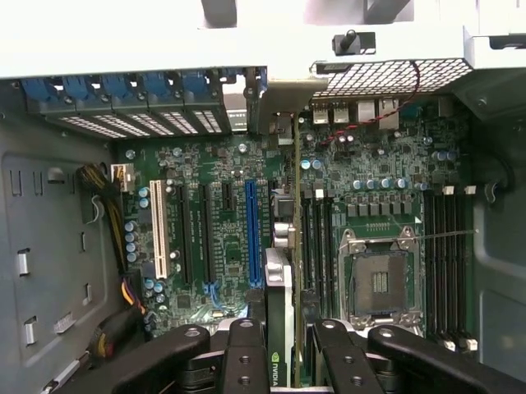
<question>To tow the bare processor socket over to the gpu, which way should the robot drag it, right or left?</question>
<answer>Left</answer>
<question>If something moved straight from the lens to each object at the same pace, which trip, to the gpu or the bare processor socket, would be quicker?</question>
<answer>The gpu</answer>
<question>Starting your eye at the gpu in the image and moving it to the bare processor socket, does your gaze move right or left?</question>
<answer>Right</answer>
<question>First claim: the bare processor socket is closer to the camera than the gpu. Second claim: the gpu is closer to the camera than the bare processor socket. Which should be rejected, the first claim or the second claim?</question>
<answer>The first claim</answer>
